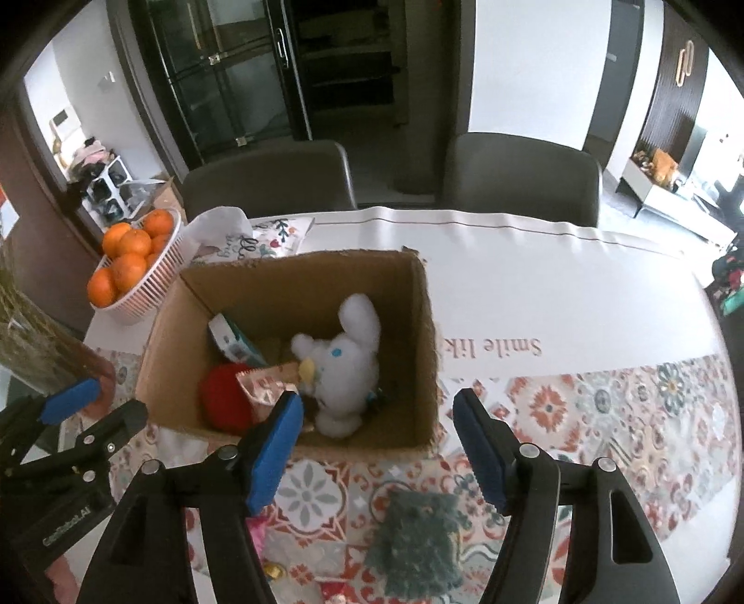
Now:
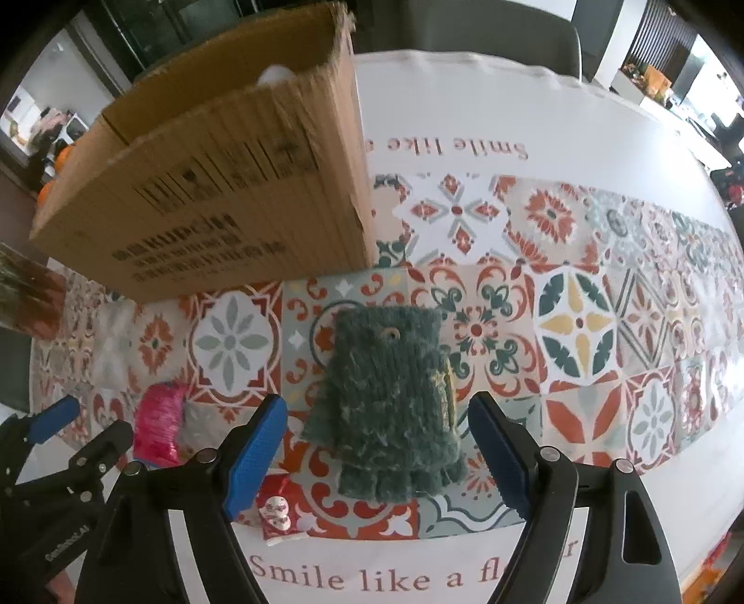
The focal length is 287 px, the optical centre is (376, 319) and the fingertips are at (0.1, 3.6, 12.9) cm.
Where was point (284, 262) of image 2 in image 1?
[352, 446]
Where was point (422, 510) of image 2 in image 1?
[433, 602]
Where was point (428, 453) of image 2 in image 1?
[442, 574]
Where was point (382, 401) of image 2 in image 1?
[418, 548]
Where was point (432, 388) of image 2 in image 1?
[449, 542]
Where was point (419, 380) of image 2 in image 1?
[442, 537]
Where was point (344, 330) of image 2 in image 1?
[396, 505]
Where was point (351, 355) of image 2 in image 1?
[401, 522]
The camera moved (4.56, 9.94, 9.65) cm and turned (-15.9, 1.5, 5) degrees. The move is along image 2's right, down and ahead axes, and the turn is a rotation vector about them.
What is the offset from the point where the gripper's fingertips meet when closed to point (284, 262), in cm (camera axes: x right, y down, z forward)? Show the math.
In image 1: (352, 446)
Lens distortion: too large to triangulate
Estimated depth ≈ 17.6 cm
Right of the camera ≈ -5.9 cm
Down from the camera ≈ -3.7 cm
Offset = (right, down, depth) - fingertips = (-5.9, -3.7, 17.6) - (0.1, 3.6, 12.9) = (-6.0, -7.3, 4.7) cm
Between the fingers? no
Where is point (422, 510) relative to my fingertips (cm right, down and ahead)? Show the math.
In image 1: (433, 602)
Lens distortion: too large to triangulate
Estimated depth ≈ 16.5 cm
Right of the camera ≈ 3.2 cm
Down from the camera ≈ 13.2 cm
Offset = (right, down, depth) - fingertips = (3.2, 13.2, 16.5) - (0.1, 3.6, 12.9) = (3.1, 9.6, 3.6) cm
Between the fingers? no
